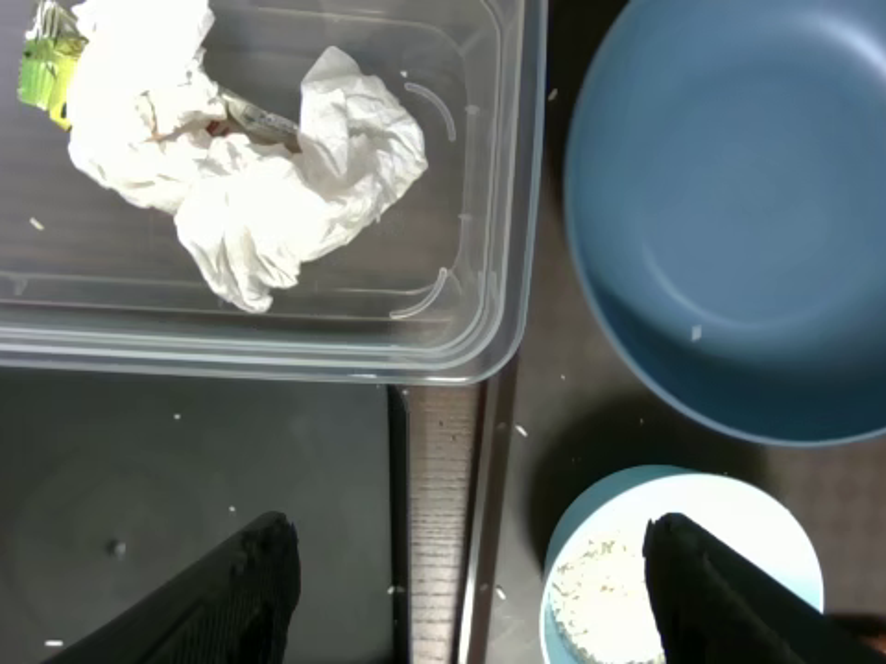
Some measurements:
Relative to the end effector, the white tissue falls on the left.
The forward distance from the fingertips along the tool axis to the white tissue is thirteen centimetres.
